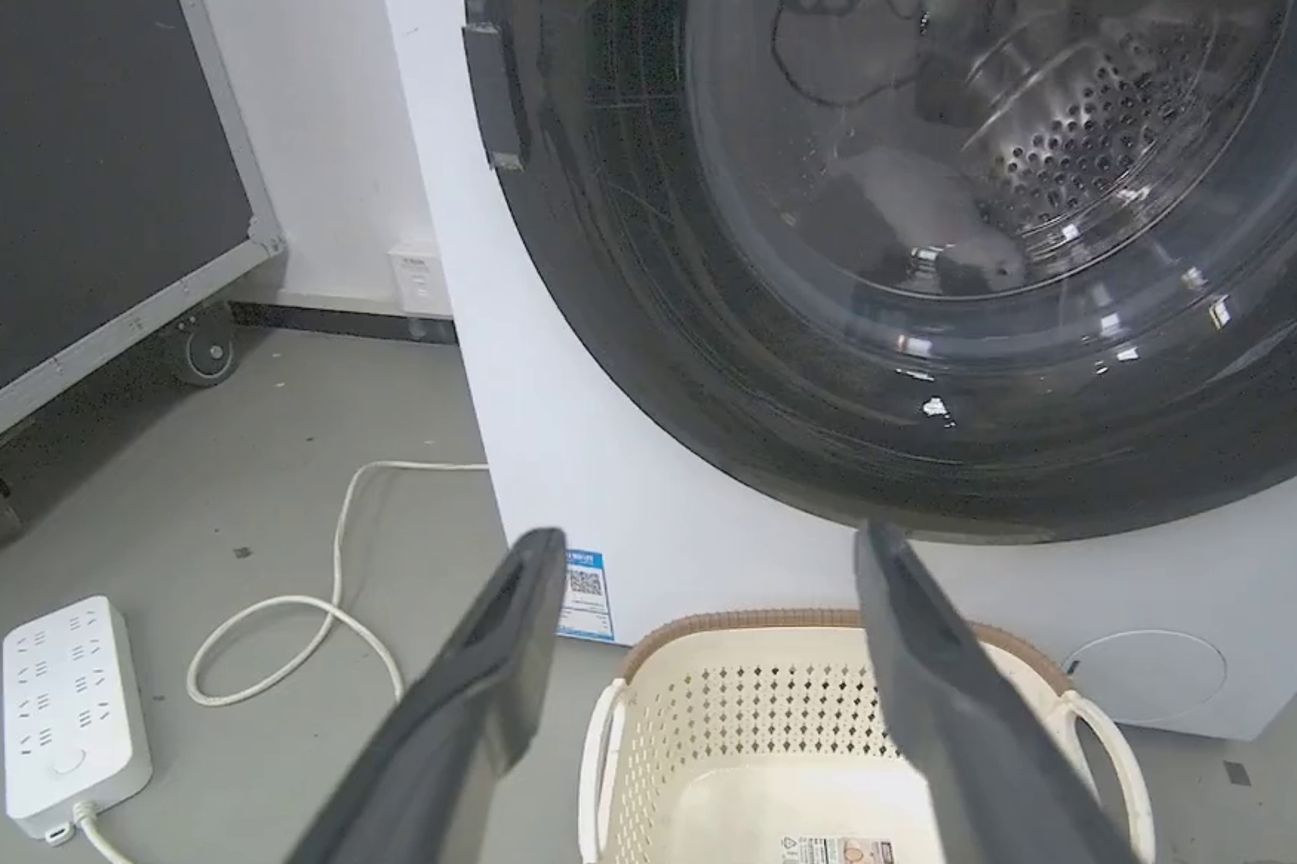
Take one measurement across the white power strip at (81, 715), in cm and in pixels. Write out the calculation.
Actual span ≈ 11.6 cm
Endpoints: (3, 730), (141, 705)
Span in the image = √((141 - 3)² + (730 - 705)²) = 140 px
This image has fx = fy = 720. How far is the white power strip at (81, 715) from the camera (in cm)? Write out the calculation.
Distance from the camera = focal length × actual span / span in the image = 720 × 11.6 / 140 = 59.7 cm
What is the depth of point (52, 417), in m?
1.03
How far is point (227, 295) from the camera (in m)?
1.18
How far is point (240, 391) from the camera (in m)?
1.07
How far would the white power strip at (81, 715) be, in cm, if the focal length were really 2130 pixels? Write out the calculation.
Distance from the camera = focal length × actual span / span in the image = 2130 × 11.6 / 140 = 176.5 cm
